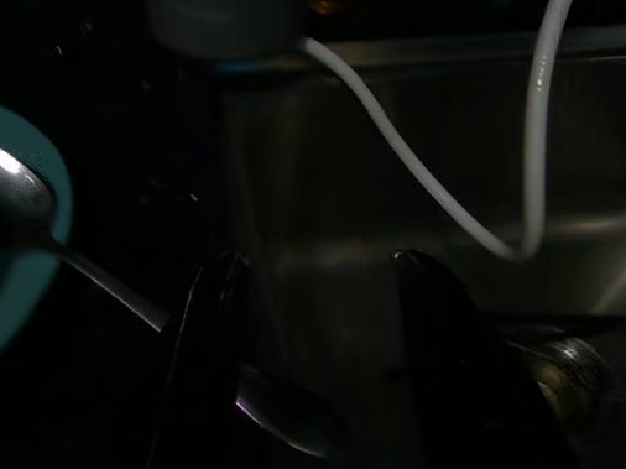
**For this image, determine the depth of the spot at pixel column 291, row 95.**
371 mm.

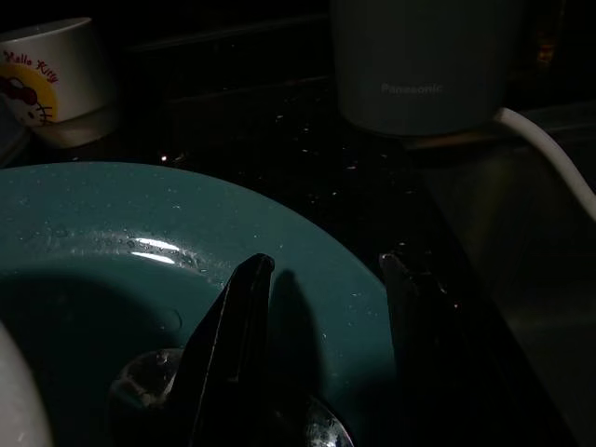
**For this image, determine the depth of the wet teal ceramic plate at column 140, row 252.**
154 mm.

